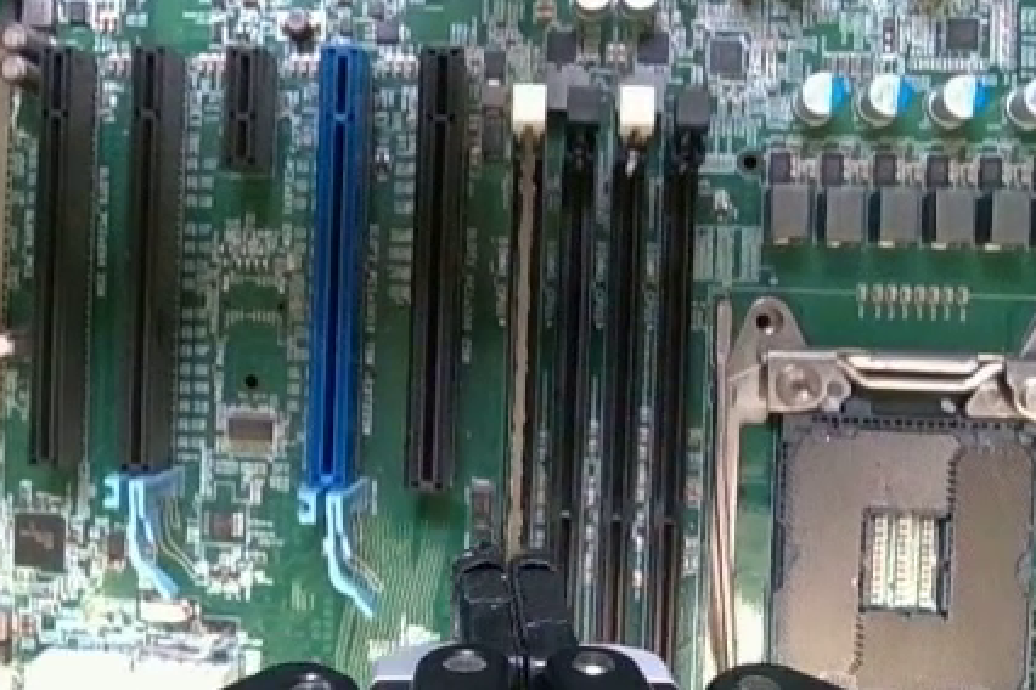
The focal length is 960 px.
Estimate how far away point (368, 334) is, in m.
0.204
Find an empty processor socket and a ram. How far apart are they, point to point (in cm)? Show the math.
Empty processor socket: pixel (908, 538), depth ≈ 19.0 cm
Ram: pixel (524, 334), depth ≈ 19.3 cm
Offset across the image ≈ 8.7 cm
Depth offset = 19.3 − 19.0 = 0.3 cm
Total distance = √(offset across the image² + depth offset²) = √(8.7² + 0.3²) = 8.7 cm
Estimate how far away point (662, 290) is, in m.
0.194
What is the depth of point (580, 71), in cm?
19.4
